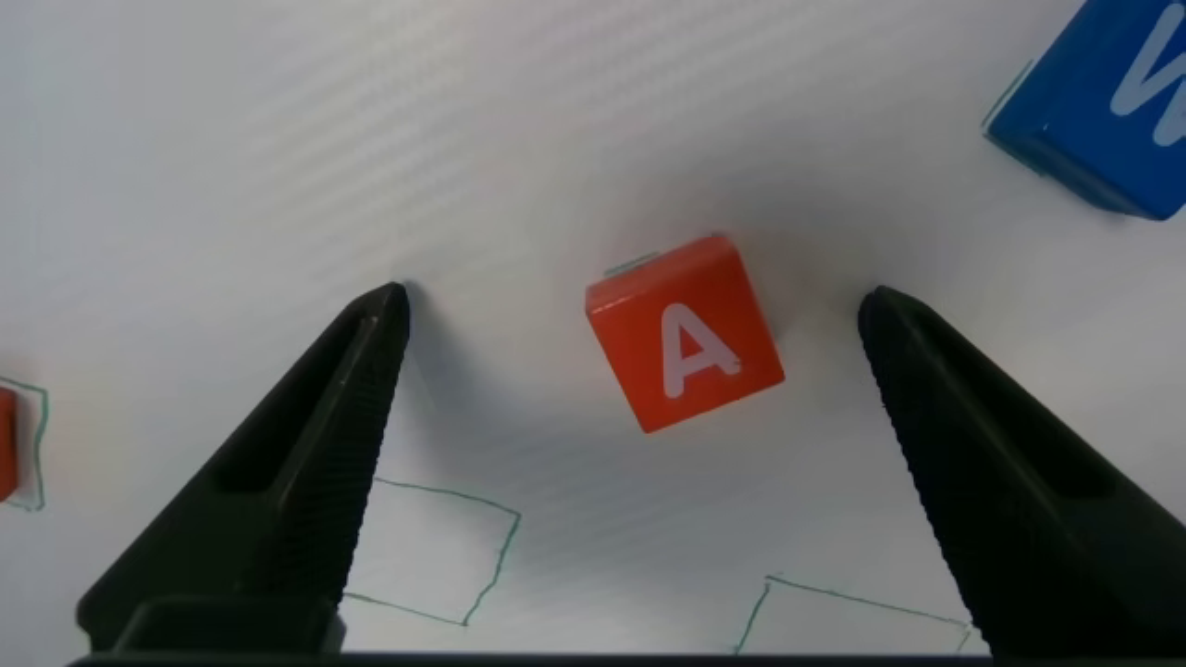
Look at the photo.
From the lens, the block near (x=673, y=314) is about 109 mm away.
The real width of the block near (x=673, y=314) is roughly 29 mm.
